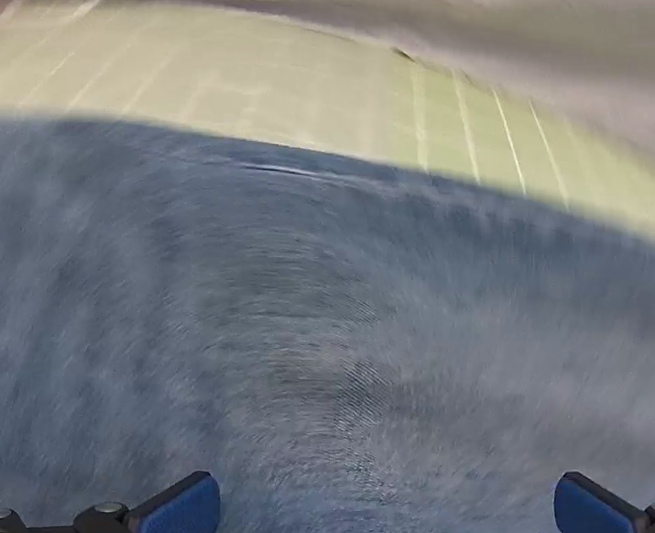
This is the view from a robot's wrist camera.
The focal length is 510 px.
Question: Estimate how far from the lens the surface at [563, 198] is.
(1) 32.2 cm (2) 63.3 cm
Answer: 1

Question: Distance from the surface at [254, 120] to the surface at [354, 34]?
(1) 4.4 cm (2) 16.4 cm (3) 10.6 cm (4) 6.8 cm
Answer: 2

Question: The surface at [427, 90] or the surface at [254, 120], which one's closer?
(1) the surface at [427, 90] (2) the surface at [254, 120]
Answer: 2

